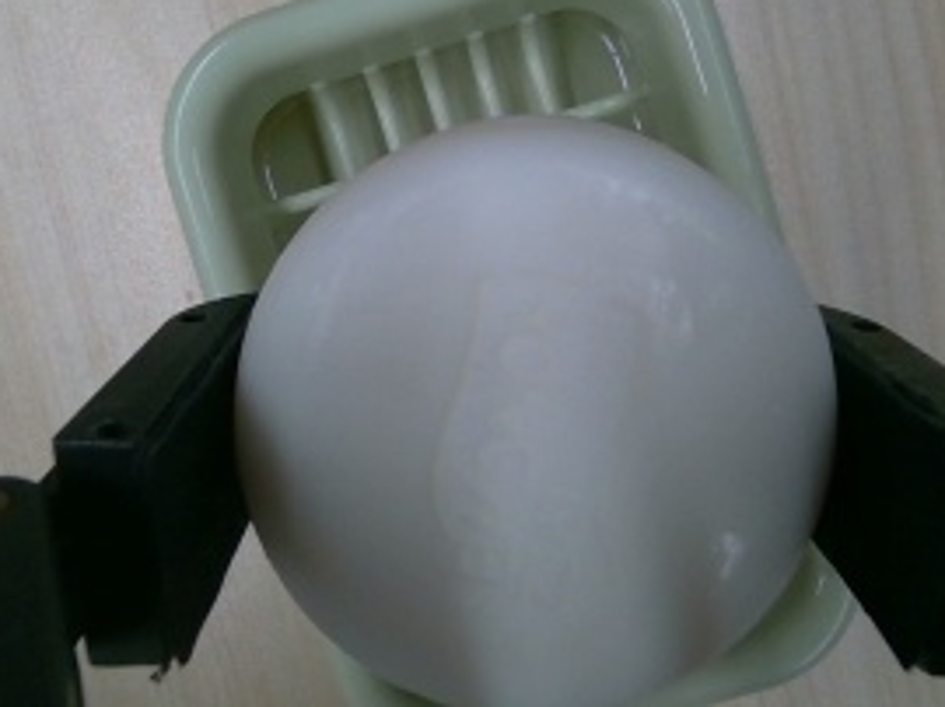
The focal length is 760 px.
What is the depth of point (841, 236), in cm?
14.4
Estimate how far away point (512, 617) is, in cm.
7.1
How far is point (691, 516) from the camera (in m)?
0.071
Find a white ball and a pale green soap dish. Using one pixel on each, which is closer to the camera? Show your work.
White ball: pixel (537, 390), depth ≈ 6.9 cm
Pale green soap dish: pixel (334, 61), depth ≈ 11.5 cm
Depths: 6.9 < 11.5
Closer to the camera: white ball
